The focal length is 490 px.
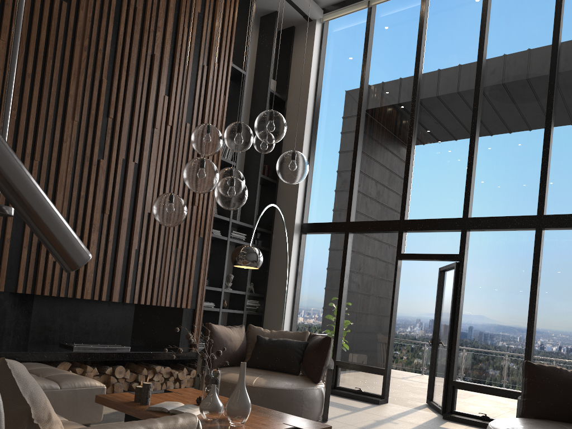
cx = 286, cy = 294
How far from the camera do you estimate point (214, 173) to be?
3.22 m

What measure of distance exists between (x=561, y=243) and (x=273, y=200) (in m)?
4.16

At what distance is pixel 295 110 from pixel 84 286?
451 cm

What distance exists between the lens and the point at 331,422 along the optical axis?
5095 millimetres

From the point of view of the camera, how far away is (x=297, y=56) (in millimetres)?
7908

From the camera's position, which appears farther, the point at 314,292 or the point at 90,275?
the point at 314,292

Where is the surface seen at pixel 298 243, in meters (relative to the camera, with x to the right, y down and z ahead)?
(0.20, -0.79, 7.72)

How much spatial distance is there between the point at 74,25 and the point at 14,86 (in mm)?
981

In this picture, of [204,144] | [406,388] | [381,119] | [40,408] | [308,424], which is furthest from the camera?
[406,388]

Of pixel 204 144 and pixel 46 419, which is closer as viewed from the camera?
pixel 46 419

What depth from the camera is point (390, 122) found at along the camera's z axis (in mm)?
7069

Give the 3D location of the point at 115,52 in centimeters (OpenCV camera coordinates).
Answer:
(-187, -264, 535)

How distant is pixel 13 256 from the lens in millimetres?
4645

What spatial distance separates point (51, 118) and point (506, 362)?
5646 millimetres

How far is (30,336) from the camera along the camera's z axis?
17.2 feet

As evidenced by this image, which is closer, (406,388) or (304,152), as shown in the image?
(304,152)

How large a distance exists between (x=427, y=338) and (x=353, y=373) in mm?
18198

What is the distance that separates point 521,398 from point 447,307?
2.39 meters

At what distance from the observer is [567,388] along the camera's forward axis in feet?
13.7

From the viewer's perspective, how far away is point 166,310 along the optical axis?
632 centimetres

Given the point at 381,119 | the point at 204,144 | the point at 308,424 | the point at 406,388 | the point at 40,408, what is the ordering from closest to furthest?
1. the point at 40,408
2. the point at 308,424
3. the point at 204,144
4. the point at 381,119
5. the point at 406,388

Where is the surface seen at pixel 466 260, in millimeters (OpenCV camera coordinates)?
(2280, -424, 6189)

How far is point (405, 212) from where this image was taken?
6679mm
